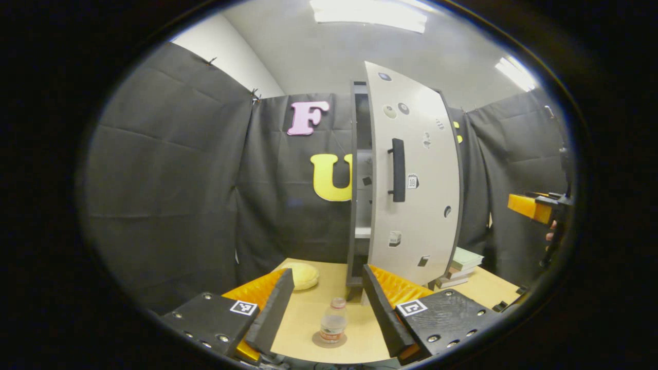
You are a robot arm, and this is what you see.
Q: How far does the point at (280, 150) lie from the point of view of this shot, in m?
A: approx. 1.08 meters
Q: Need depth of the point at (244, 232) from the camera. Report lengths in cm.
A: approx. 101 centimeters
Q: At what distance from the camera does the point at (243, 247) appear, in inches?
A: approx. 40 inches
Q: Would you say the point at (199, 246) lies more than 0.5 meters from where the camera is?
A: yes
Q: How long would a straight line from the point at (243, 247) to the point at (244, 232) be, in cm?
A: approx. 14 centimeters
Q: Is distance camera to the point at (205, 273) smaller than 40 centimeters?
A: no
